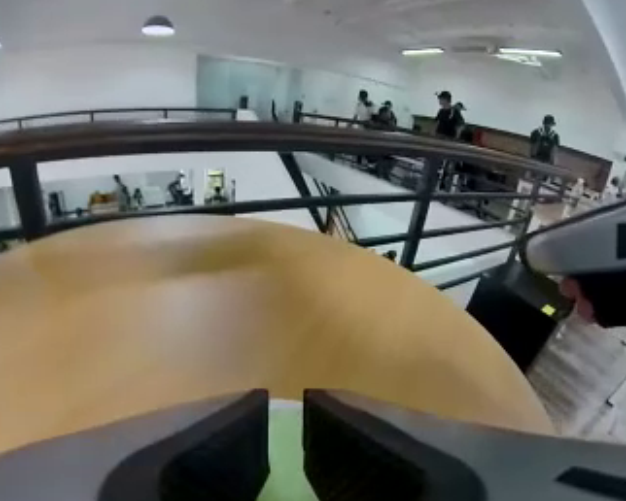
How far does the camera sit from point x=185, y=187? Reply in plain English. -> The picture puts point x=185, y=187 at a depth of 5.76 m.
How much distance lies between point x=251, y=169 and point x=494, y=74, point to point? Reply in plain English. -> The segment joining point x=251, y=169 and point x=494, y=74 has a length of 5.46 m.
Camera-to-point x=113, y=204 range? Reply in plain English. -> From the viewpoint of this photo, point x=113, y=204 is 5.29 m away.
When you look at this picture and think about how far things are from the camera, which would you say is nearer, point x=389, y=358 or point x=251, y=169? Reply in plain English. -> Of point x=389, y=358 and point x=251, y=169, the shallower in depth is point x=389, y=358.
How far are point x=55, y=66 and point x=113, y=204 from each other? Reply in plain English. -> A straight line from point x=55, y=66 to point x=113, y=204 would be 3.03 m long.
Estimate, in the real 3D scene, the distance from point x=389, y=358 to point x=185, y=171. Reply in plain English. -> The 3D distance between point x=389, y=358 and point x=185, y=171 comes to 6.21 m.
